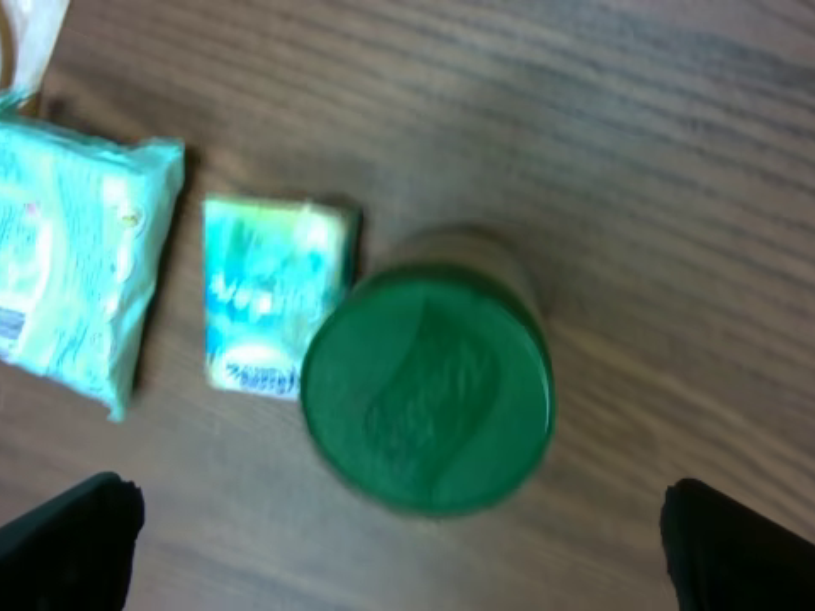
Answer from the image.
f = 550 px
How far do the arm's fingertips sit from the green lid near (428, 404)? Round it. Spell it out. Two inches
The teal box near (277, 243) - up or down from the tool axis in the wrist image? Up
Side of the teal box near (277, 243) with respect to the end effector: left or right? Left
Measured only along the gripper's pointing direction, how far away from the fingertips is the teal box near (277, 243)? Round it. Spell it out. Four inches
